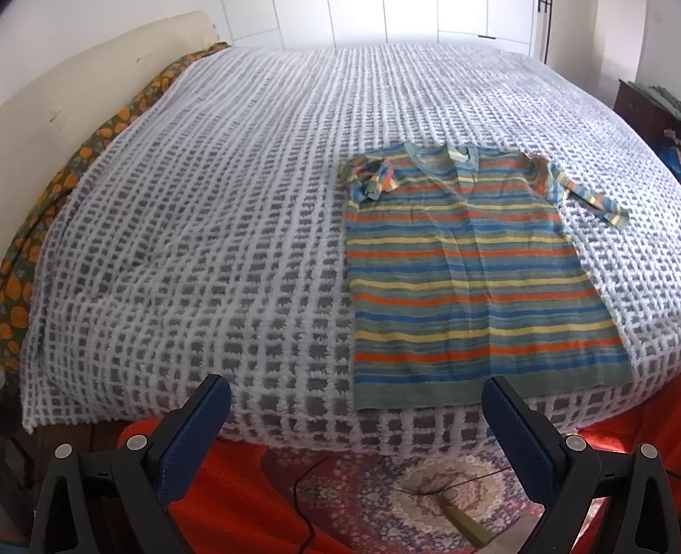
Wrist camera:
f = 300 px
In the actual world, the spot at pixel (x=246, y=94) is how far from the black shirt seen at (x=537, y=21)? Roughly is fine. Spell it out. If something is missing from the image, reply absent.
absent
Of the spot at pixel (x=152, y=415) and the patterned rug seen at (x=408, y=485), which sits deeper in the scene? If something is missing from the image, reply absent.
The patterned rug seen at (x=408, y=485)
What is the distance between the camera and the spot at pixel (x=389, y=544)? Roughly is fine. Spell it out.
Fifty-two centimetres
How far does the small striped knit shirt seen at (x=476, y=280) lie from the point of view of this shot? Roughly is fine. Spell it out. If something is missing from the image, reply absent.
Thirty-eight centimetres
